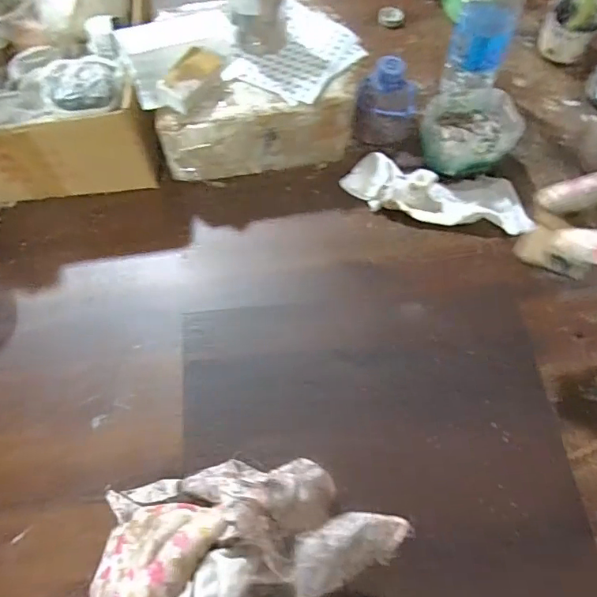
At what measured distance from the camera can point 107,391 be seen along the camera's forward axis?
1.599ft

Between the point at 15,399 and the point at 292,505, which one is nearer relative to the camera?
the point at 292,505

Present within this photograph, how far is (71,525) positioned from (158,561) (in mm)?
219

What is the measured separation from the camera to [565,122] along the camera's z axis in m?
0.641

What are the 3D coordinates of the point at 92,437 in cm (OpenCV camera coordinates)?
(-19.9, 13.5, 46.9)

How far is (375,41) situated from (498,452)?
24.11 inches

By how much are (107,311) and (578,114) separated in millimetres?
644

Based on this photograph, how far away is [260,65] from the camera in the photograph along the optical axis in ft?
1.774

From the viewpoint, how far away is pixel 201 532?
27.9 cm

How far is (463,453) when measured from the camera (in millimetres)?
373

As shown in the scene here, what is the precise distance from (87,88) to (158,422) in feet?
1.116

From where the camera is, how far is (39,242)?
558 millimetres

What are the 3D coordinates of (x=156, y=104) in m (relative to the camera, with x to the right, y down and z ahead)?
(-0.151, -0.206, 0.515)

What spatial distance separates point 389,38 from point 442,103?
0.691 feet

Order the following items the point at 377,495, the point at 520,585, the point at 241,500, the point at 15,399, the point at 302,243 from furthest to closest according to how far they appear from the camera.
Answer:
1. the point at 302,243
2. the point at 15,399
3. the point at 377,495
4. the point at 520,585
5. the point at 241,500

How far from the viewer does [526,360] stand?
0.381m

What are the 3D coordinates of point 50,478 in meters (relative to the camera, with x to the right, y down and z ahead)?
(-0.233, 0.170, 0.455)

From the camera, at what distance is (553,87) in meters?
0.673

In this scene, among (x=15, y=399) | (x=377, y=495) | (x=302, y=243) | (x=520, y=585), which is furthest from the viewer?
(x=302, y=243)

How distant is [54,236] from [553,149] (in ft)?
2.055

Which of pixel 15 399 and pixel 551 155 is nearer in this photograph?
pixel 15 399

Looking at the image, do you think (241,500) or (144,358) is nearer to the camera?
(241,500)

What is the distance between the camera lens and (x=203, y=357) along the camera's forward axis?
39.6 cm
